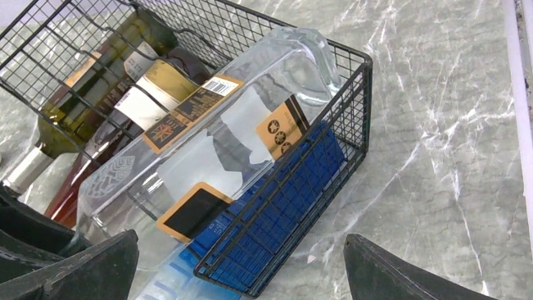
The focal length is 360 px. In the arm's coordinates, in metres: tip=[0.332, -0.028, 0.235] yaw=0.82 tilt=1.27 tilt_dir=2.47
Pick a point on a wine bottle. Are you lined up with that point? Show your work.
Wine bottle: at (112, 70)
Going straight down, the gripper lands at: (309, 297)
Offset right in the picture ≈ -0.216 m
Offset up in the picture ≈ 0.269 m
Picture right, in the arm's axes = (cos(yaw), sin(yaw)) = (cos(0.82), sin(0.82)) = (0.682, 0.731)
Picture up, in the arm's axes = (-sin(yaw), cos(yaw)) = (-0.731, 0.682)
Move = offset right × picture right + offset up × picture up = -0.216 × (0.682, 0.731) + 0.269 × (-0.731, 0.682) = (-0.344, 0.026) m
Target = tip + move = (0.332, -0.028) + (-0.344, 0.026) = (-0.012, -0.002) m
Distance to move = √((-0.344)² + 0.026²) = 0.345 m
Lined up (within 0.02 m)? 0.345 ≥ 0.02, so no
